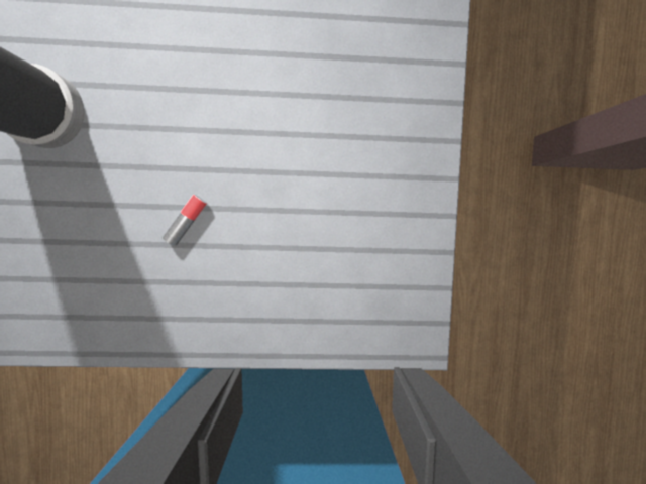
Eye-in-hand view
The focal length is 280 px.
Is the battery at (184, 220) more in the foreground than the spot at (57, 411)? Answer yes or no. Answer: yes
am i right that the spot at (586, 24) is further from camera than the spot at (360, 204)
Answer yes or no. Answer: yes
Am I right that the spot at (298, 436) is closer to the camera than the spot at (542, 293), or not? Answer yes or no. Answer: yes
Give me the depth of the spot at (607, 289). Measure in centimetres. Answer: 135
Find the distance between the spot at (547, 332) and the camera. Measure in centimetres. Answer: 135
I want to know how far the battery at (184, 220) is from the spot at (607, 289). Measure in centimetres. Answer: 184
